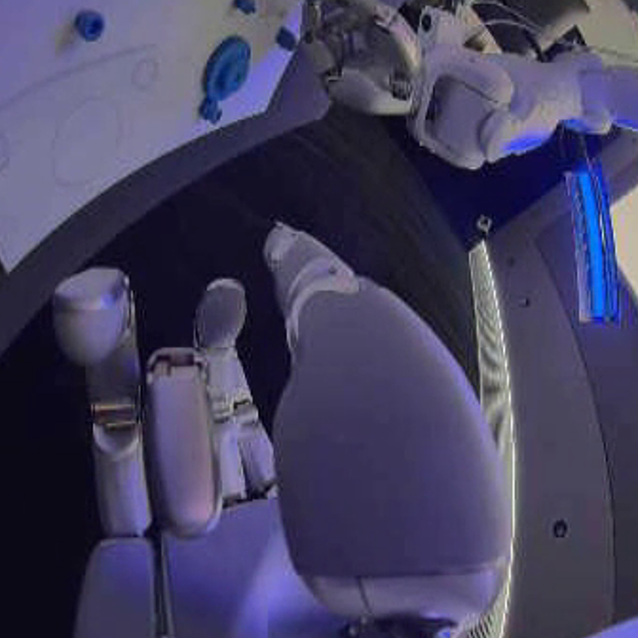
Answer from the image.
**Question:** what depth is pixel (468, 211) at
Give it in m. Leave out the unit.
**Answer:** 2.47

**Question:** Relative to the camera, is pixel (171, 175) farther off than pixel (485, 196)? Return a boolean.
**Answer:** False

**Question:** How far does pixel (471, 243) lie from the point of view of this shot? Give it in m. Leave out the unit.
**Answer:** 2.63

**Question:** distance from camera to pixel (268, 61)? Give it in m. Leave out the unit.
**Answer:** 0.28

**Question:** Please report the distance between the lens and pixel (262, 131). Give it in m. Leave out the unit.
**Answer:** 0.46

**Question:** What distance is there between pixel (471, 243) and pixel (485, 196)? Give it in m. Leave out the unit.
**Answer:** 0.47

**Question:** Tell me the distance from the viewpoint to pixel (498, 206). Give it in m. Leave out the unit.
**Answer:** 2.29

